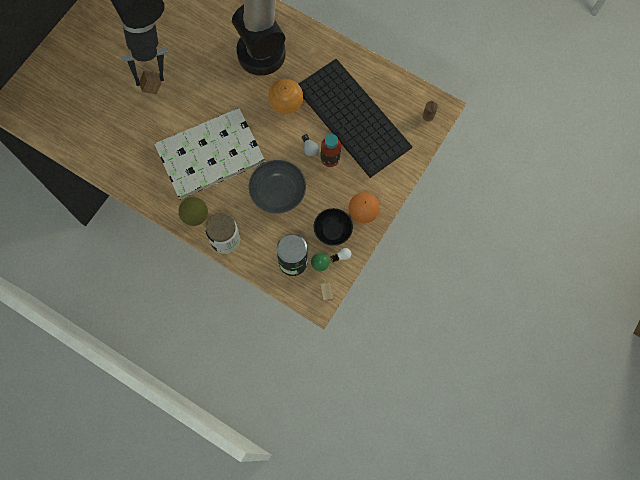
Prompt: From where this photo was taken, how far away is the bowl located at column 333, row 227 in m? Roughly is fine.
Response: 1.7

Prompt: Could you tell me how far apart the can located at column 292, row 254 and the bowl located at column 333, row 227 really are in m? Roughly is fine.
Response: 0.2

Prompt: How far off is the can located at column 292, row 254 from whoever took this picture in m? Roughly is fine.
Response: 1.5

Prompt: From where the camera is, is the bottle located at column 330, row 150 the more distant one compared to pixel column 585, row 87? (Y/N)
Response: N

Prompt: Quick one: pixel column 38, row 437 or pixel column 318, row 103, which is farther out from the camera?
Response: pixel column 38, row 437

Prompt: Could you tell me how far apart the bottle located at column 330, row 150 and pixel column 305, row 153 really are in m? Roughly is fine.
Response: 0.1

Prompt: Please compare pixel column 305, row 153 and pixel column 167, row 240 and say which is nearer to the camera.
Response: pixel column 305, row 153

